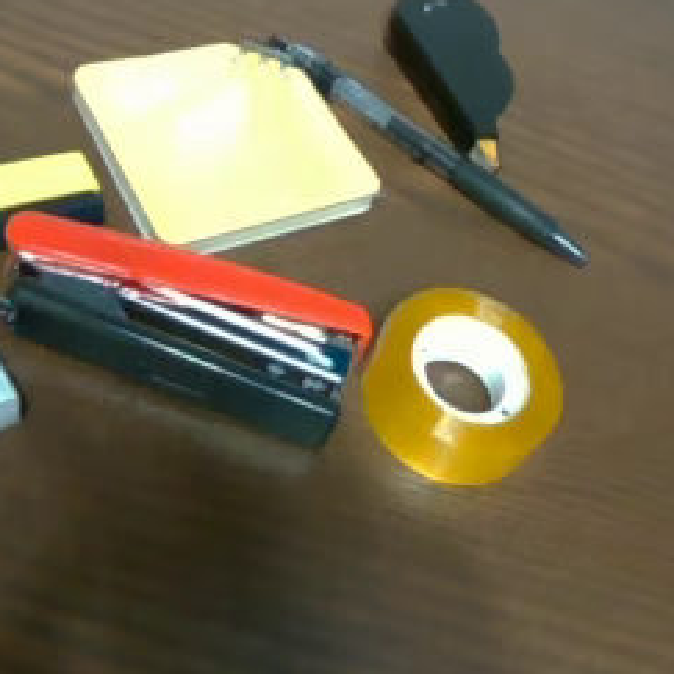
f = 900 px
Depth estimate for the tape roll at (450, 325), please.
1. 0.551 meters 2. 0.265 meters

2

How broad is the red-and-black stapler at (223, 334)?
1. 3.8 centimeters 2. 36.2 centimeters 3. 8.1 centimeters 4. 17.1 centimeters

1

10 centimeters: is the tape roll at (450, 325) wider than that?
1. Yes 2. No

2

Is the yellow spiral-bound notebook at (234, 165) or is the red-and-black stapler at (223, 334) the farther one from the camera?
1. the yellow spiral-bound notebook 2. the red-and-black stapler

1

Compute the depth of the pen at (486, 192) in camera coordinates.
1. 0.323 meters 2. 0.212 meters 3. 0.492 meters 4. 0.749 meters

1

